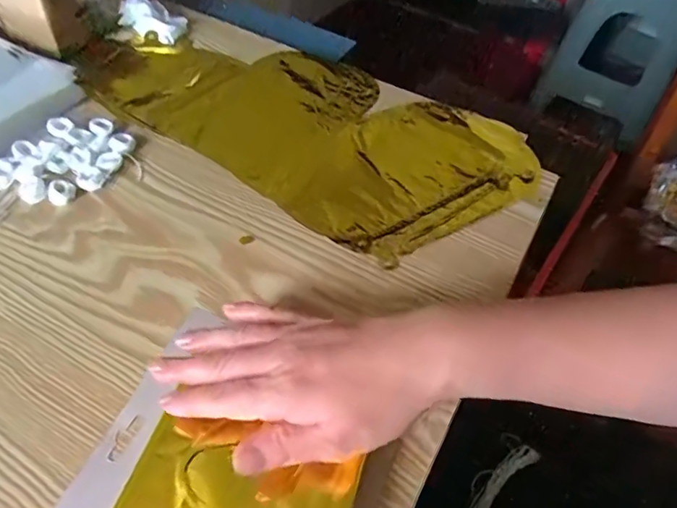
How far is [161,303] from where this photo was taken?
37.9 cm

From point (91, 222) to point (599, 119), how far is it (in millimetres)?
1481

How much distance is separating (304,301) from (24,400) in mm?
190

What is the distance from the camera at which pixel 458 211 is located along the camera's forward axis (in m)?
0.448

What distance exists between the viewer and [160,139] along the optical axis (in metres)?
0.488

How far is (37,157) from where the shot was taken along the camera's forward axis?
1.481ft

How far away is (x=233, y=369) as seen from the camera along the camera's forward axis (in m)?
0.298

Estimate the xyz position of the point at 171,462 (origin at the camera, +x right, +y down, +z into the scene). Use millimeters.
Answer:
(-97, 120, 305)

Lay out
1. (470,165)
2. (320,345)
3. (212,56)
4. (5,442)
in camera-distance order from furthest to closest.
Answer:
(212,56) → (470,165) → (5,442) → (320,345)

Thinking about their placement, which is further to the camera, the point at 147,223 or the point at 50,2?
the point at 50,2

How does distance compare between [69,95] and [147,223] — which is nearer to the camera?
[147,223]

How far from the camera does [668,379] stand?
28.5 cm

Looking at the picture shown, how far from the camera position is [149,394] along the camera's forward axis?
33.1 centimetres

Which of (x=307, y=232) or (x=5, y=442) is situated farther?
(x=307, y=232)

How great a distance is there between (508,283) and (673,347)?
0.456ft

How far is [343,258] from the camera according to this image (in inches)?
16.28

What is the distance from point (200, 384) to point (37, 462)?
109 mm

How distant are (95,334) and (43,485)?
9.7cm

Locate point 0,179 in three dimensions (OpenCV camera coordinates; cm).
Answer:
(-28.1, -6.2, 44.0)

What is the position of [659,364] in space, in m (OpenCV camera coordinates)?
(0.171, 0.059, 0.282)

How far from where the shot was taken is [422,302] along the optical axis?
0.392 m

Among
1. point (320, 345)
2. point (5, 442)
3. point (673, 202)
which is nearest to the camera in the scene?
point (320, 345)

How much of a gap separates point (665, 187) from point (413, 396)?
2.547ft
